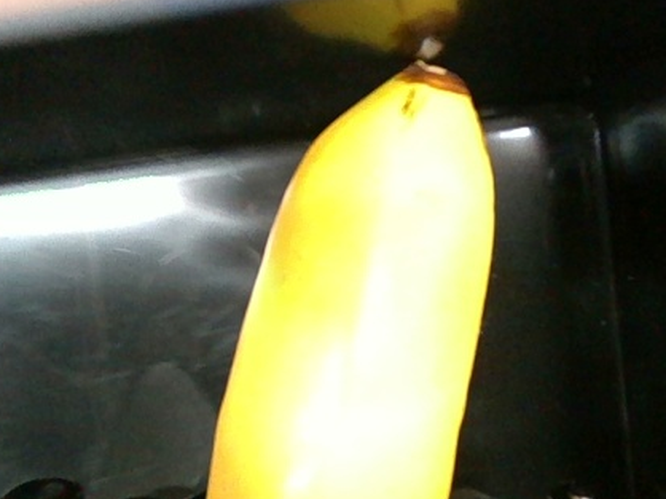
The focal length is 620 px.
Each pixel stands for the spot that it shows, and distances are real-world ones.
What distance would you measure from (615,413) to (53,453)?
17.1 cm

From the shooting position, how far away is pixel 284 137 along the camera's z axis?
178 mm

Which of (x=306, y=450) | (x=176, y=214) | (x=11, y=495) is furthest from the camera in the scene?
(x=176, y=214)

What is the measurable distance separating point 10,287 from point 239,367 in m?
0.109

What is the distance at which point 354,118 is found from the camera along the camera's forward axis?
11.5 cm

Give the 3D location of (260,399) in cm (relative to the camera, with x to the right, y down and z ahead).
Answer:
(-1.2, 2.6, 10.8)

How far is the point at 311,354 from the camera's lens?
105mm

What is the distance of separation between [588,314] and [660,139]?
5.6 cm

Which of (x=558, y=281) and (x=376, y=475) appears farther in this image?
(x=558, y=281)

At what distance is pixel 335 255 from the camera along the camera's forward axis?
10.7 cm

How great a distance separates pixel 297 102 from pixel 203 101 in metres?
0.023

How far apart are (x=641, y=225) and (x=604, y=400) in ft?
0.180

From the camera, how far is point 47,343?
19.1 centimetres

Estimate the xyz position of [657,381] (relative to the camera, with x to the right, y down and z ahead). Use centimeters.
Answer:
(8.6, 3.5, 15.9)

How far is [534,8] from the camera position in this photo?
11.1cm

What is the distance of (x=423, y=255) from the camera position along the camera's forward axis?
10.7 cm

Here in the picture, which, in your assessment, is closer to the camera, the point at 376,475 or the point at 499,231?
the point at 376,475

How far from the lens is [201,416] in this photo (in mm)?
189

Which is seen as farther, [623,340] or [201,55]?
[623,340]

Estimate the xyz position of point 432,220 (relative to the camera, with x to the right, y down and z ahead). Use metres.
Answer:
(0.018, -0.005, 0.108)

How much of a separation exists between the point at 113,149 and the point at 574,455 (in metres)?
0.159

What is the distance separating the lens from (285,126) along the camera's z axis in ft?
0.556

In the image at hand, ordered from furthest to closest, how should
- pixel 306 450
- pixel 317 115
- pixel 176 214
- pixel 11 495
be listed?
1. pixel 176 214
2. pixel 317 115
3. pixel 11 495
4. pixel 306 450
